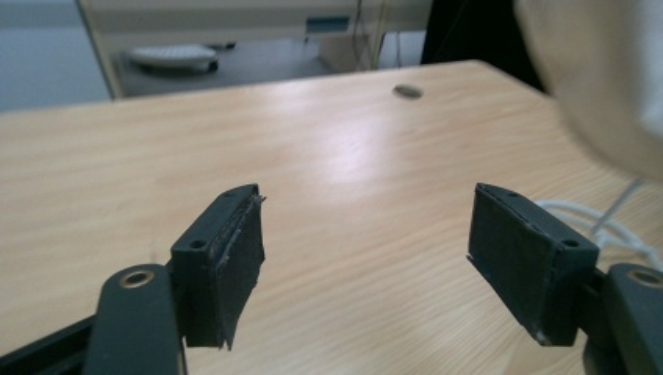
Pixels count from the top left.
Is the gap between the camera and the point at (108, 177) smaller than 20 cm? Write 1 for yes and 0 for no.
0
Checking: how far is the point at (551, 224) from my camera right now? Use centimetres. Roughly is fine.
roughly 8 cm
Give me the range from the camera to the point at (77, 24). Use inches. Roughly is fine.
roughly 44 in
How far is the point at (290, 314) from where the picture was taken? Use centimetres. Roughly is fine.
roughly 25 cm
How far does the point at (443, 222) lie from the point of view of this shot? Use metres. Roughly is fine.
roughly 0.34 m
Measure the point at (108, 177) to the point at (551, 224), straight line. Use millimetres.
roughly 375 mm
